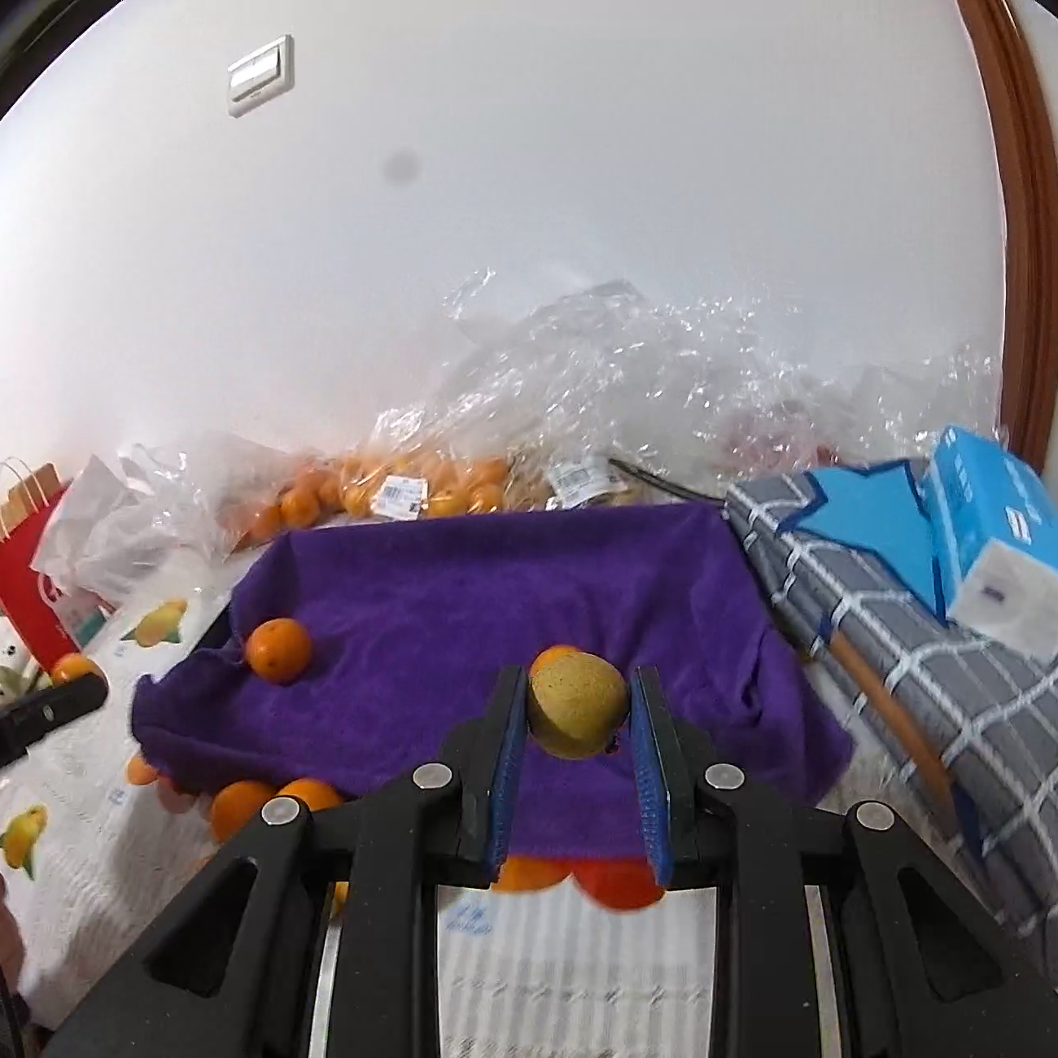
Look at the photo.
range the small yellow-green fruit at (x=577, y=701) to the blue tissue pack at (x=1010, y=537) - 9.0 in
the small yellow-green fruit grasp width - 0.9 in
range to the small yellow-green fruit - 4.2 in
